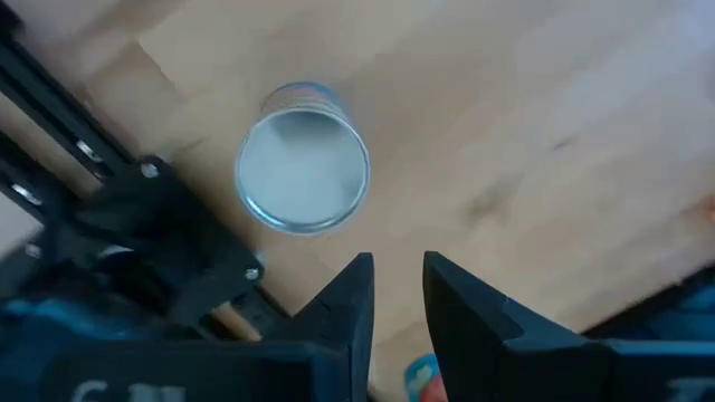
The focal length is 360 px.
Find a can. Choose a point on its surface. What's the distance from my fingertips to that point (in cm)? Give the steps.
Where the fingertips would meet: pixel (393, 267), depth ≈ 11.0 cm
Can: pixel (302, 171), depth ≈ 18.4 cm
Forward = object depth - fingertip depth = 18.4 - 11.0 = 7.4 cm
Right of the fingertips ≈ -4.0 cm
Down from the fingertips ≈ -3.6 cm
Total distance = √(forward² + right² + down²) = √(7.4² + (-4.0)² + (-3.6)²) = 9.1 cm
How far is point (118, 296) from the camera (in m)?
0.206
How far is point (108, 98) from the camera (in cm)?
24.6
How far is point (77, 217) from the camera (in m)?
0.241
